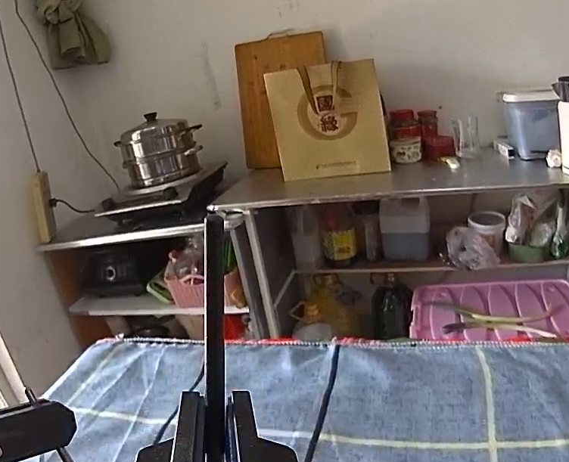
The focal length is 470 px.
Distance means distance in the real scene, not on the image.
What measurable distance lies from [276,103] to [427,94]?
51.6cm

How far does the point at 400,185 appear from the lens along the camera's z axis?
1152mm

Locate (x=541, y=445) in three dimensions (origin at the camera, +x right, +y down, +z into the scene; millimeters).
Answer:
(241, 180, 342)

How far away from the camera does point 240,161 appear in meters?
1.653

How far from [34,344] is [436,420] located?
138.1 centimetres

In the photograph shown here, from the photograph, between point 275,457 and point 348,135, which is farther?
point 348,135

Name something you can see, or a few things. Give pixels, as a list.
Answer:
- dark chopstick [215,358]

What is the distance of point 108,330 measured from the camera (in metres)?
1.648

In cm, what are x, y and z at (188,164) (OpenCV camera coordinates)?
(-29.6, -21.1, 142.7)

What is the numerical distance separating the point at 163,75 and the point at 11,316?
3.300ft

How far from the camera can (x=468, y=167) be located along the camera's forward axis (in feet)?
3.985

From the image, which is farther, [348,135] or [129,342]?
[348,135]

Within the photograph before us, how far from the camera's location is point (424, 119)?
1427 mm

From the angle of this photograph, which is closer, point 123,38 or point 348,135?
point 348,135

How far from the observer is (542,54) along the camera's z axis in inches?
50.11

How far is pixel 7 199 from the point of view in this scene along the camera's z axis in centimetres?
129.3

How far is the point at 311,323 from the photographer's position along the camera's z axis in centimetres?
150.1

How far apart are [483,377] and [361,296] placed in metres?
1.197
